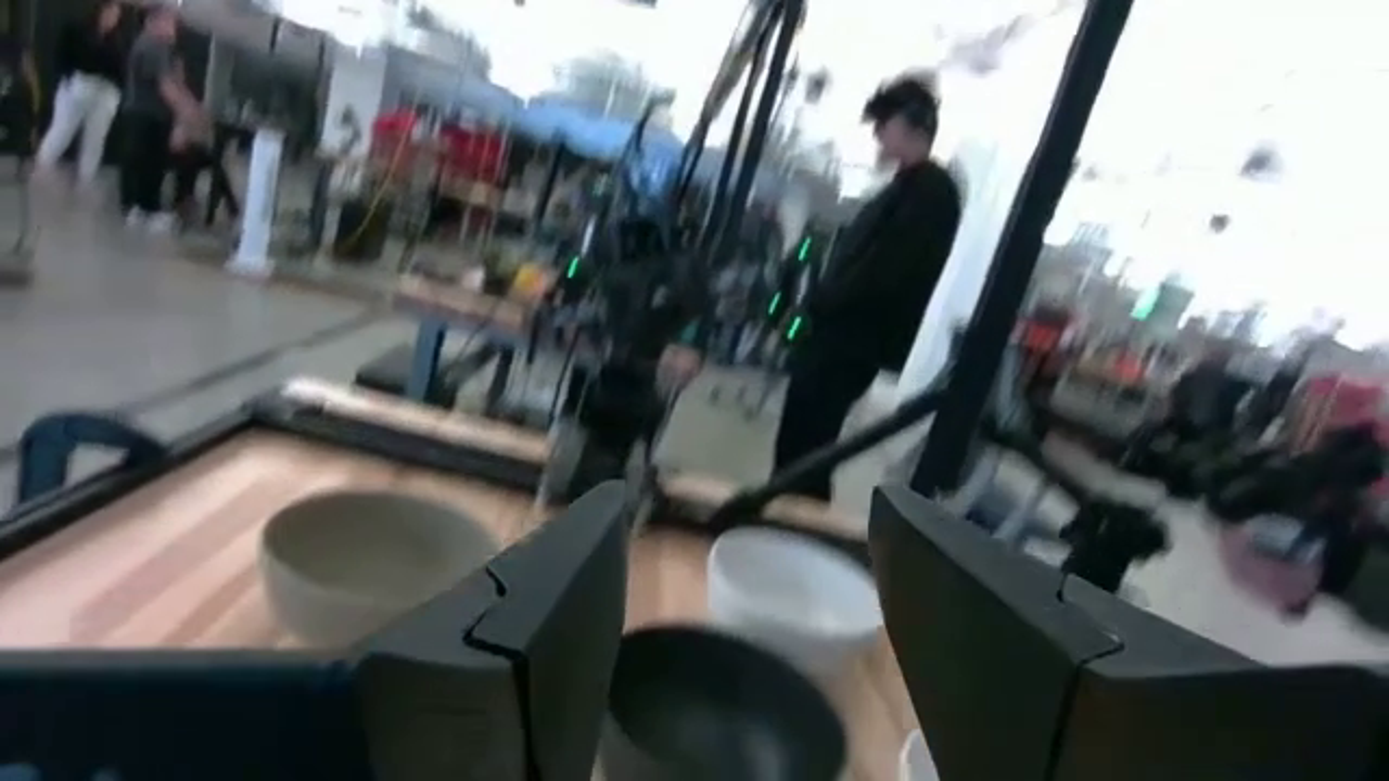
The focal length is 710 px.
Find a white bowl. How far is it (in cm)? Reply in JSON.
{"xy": [793, 593], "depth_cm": 64.0}
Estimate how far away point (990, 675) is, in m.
0.073
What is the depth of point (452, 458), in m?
0.775
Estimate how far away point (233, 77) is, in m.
4.401
